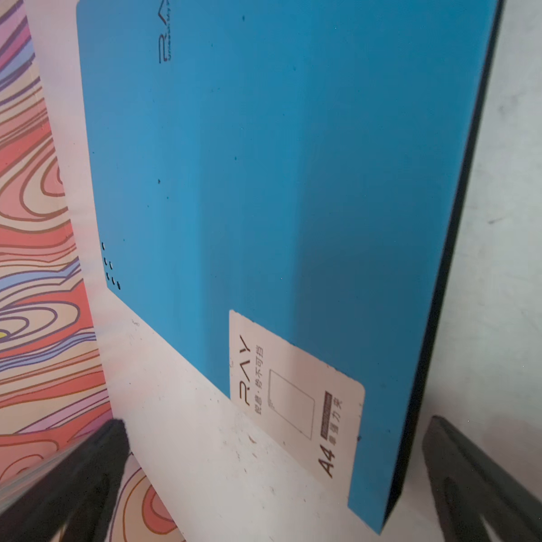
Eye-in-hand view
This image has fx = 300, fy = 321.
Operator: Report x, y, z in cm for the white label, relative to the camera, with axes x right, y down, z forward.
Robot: 1.4, 6.3, 15.8
